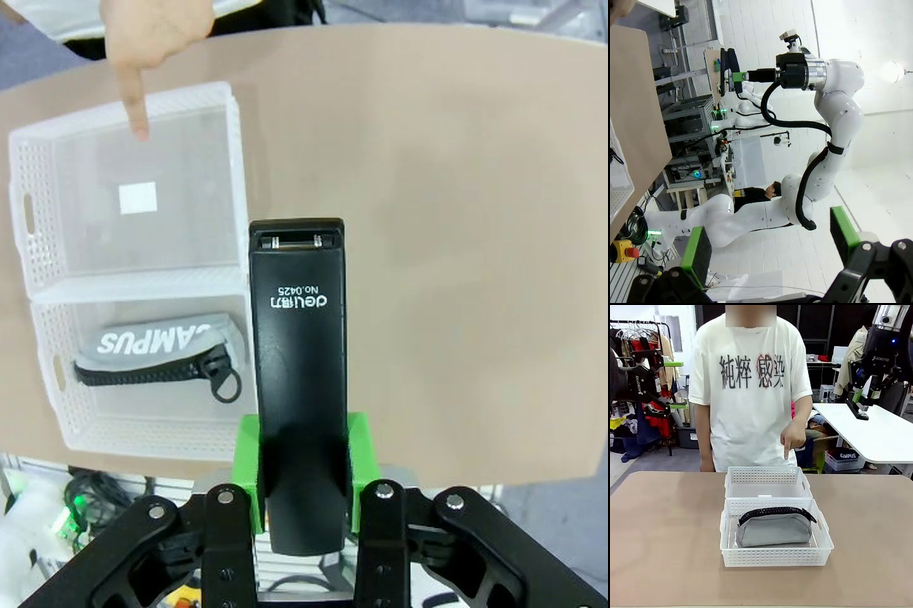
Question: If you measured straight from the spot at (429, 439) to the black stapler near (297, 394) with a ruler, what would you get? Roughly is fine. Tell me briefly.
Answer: 51 cm or so.

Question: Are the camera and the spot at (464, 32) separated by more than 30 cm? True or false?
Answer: True

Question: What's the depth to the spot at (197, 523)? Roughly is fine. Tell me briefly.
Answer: 10 cm, roughly.

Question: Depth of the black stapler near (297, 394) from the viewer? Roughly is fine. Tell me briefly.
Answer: Around 12 cm.

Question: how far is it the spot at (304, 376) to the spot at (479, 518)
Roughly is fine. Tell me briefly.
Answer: Around 6 cm.

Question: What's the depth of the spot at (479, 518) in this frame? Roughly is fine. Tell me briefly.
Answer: 9 cm, roughly.

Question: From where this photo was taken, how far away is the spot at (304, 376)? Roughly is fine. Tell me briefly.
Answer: 12 cm from the camera.

